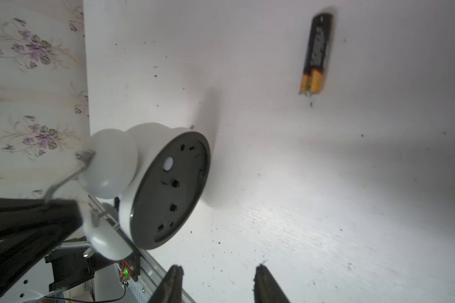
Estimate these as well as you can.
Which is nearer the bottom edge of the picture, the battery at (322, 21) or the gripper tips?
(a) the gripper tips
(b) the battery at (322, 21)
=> a
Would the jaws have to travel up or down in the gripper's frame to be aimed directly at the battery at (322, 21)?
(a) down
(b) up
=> b
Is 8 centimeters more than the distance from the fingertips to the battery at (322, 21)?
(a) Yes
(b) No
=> b
